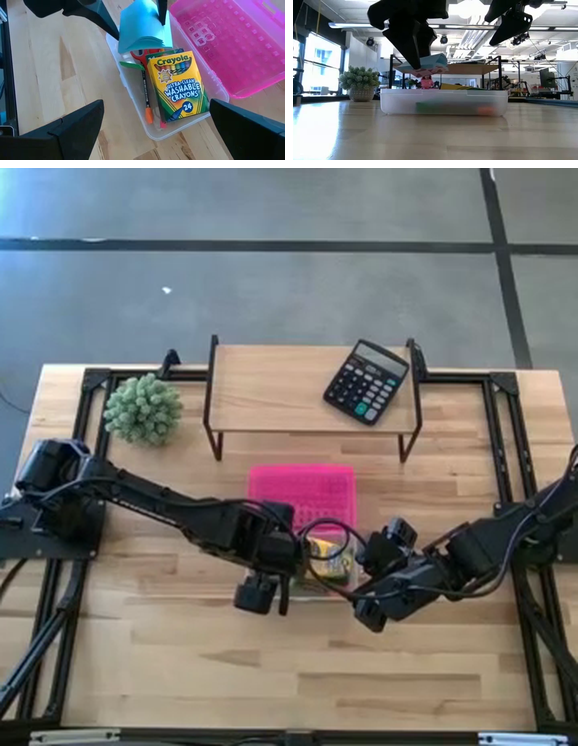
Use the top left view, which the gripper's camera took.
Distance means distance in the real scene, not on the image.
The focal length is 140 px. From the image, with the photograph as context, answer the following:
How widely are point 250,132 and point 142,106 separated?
193 mm

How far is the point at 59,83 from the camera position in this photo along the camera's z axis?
296mm

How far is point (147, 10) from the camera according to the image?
17.9cm

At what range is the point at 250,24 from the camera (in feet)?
0.89

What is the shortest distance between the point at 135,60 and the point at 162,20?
0.11 metres

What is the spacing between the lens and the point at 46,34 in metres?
0.35

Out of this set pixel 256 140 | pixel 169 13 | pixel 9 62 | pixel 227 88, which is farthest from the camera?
pixel 9 62

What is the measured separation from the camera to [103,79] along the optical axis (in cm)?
28.4

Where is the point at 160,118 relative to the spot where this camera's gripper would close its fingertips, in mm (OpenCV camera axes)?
(16, 45, 133)

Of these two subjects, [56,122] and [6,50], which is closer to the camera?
[56,122]

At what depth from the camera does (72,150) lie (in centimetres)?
6.8

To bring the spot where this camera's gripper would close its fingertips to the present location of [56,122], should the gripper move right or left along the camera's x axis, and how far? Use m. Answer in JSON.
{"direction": "left", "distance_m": 0.053}

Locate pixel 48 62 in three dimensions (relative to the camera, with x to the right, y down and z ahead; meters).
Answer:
(-0.215, -0.041, 0.319)

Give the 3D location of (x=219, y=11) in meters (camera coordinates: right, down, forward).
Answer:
(0.153, -0.142, 0.294)

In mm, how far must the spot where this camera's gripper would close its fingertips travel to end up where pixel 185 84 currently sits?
117

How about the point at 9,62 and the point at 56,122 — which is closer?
the point at 56,122

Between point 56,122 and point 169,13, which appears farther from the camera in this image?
point 169,13

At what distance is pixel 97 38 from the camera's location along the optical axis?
0.32 m

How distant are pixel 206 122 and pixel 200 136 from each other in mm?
25

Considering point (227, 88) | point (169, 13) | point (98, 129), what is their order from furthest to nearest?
point (169, 13) > point (227, 88) > point (98, 129)

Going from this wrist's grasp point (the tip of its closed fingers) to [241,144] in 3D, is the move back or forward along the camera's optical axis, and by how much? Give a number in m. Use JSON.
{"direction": "back", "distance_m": 0.032}

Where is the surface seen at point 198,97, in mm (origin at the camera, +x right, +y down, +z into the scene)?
(78, 24, 209)

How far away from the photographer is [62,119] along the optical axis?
0.07 meters

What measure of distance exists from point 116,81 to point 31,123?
18.0 cm

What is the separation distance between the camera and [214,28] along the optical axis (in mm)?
284

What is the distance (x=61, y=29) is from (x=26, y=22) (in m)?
0.11

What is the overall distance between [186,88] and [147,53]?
9.5 centimetres
